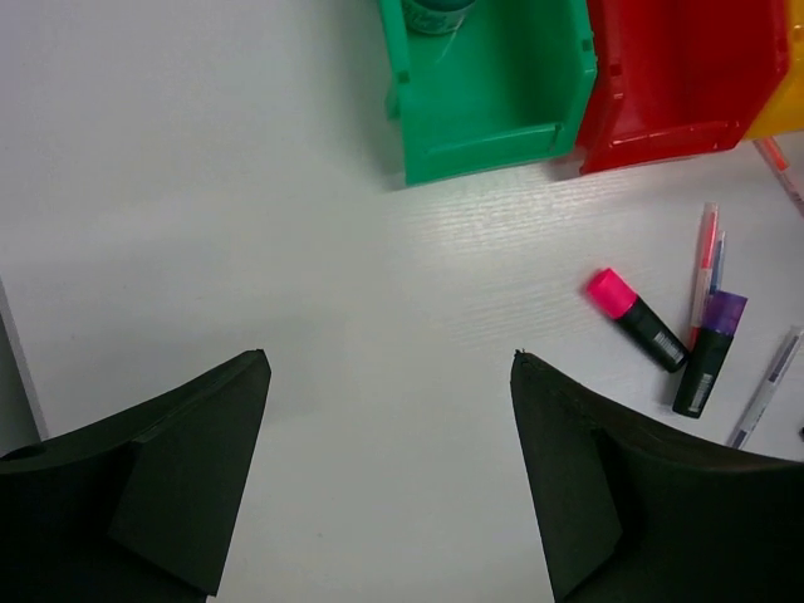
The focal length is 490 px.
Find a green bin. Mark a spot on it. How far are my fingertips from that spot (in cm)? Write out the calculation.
Where the fingertips would meet: at (384, 363), depth ~ 14.9 cm
Green bin: at (490, 88), depth ~ 36.2 cm
Forward = object depth - fingertip depth = 36.2 - 14.9 = 21.3 cm
Right of the fingertips ~ 6.9 cm
Down from the fingertips ~ -17.6 cm
Total distance = sqrt(forward**2 + right**2 + down**2) = sqrt(21.3**2 + 6.9**2 + (-17.6)**2) = 28.5 cm
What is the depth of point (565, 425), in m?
0.099
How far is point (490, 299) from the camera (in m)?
0.383
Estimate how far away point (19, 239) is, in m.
0.336
